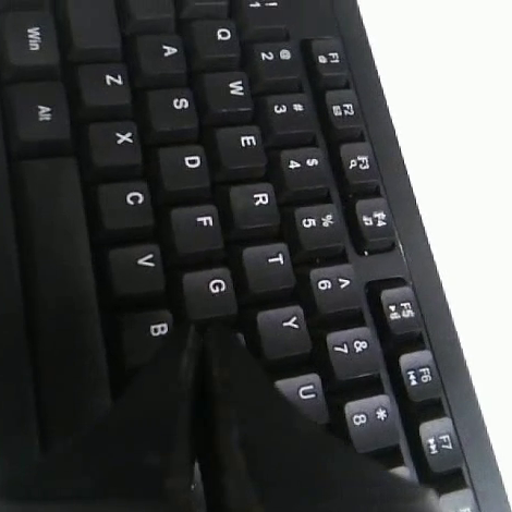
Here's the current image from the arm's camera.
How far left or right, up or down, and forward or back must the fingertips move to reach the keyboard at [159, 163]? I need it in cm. 1.1 centimeters left / 3.9 centimeters up / 5.6 centimeters forward.
